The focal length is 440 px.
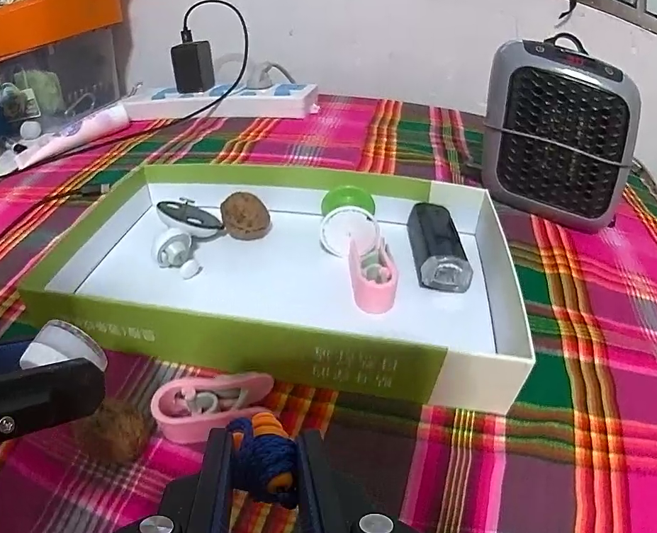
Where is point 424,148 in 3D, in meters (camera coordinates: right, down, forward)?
(0.097, -0.118, 0.417)

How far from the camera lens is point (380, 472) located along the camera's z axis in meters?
0.152

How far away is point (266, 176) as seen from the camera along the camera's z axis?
0.935 feet

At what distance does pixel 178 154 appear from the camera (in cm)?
39.7

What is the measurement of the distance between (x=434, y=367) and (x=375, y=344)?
0.083 feet

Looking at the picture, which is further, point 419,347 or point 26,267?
point 26,267

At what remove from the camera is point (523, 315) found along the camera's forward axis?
17.4cm

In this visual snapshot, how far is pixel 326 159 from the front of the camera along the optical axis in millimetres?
378

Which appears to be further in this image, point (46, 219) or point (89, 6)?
point (89, 6)

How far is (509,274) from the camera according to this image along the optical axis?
7.95 inches

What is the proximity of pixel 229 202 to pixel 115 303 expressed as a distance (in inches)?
4.30

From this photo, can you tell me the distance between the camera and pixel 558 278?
0.845ft

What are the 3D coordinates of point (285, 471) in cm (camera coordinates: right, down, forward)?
(-1.0, 5.2, 10.2)

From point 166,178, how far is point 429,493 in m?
0.263

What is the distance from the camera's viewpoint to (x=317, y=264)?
0.254 meters

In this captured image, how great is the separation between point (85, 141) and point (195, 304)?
0.351 meters

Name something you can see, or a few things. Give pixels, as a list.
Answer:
- blue-orange cord knot (266,460)
